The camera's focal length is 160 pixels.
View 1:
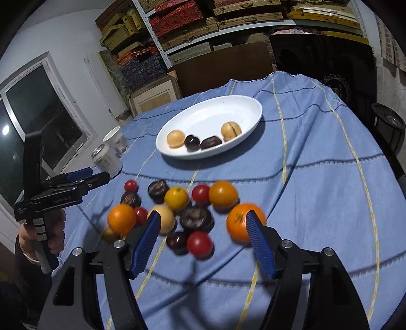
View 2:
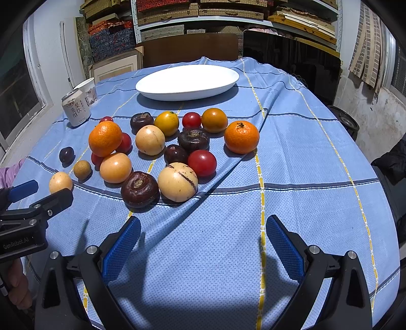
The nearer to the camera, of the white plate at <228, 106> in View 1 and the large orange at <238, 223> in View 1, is the large orange.
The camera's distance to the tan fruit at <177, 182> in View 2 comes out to 14.3 centimetres.
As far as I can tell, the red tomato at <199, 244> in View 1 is 16.1 centimetres from the camera.
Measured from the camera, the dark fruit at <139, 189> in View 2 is 14.8 centimetres away.
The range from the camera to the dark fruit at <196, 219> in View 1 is 19.1 centimetres.
